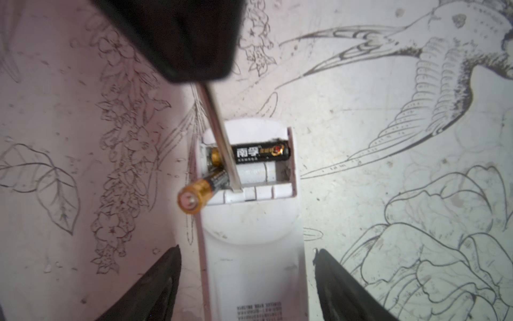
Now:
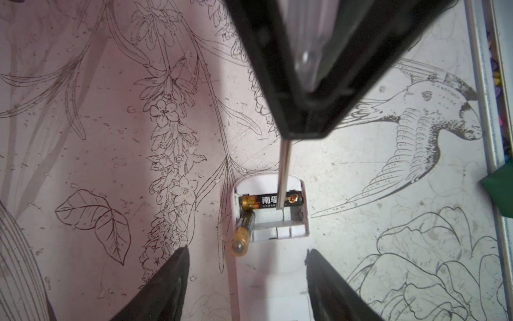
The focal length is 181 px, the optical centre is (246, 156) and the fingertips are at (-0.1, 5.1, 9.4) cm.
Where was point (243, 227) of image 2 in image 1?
[205, 180]
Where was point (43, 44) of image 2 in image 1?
out of view
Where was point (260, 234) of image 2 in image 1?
[233, 195]
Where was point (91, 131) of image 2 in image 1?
[27, 71]
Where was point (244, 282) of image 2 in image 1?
[213, 255]
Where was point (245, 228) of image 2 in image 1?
[207, 181]
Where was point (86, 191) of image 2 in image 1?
[23, 146]
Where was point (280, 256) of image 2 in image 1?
[259, 222]
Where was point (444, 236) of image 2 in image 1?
[472, 202]
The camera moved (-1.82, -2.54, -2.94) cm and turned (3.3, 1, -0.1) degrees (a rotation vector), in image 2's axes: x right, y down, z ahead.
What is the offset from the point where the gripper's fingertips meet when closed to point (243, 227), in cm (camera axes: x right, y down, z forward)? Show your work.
Match in image 1: (205, 180)
Lens distortion: small
Without the rotation = (205, 180) rotated by (-3.3, -1, 0.1) degrees = (201, 191)
Parallax in x = 201 − 243 = -42 px
Pixels from centre = 201 − 246 = -45 px
Depth = (focal length × move right − pixels from centre × move ahead) ÷ parallax = (181 × (-1.82) − (-45) × (-2.94)) ÷ (-42) = (-329.42 − 132.3) ÷ (-42) = -461.72 ÷ (-42) = 11.0 cm
Right of the camera ≈ -0.2 cm
Down from the camera ≈ 4.0 cm
From the fingertips = (right, down, depth) − fingertips = (-0.2, 4.0, 11.0) − (-0.1, 5.1, 9.4) = (-0.1, -1.1, 1.6) cm
Between the fingers? no
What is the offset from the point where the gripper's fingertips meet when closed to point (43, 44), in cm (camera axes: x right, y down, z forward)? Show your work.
Match in image 1: out of view, so can't triangulate
Depth ≈ 14.8 cm
Right of the camera ≈ -16.7 cm
Down from the camera ≈ -8.7 cm
From the fingertips = (right, down, depth) − fingertips = (-16.7, -8.7, 14.8) − (-0.1, 5.1, 9.4) = (-16.6, -13.8, 5.4) cm
Between the fingers? no
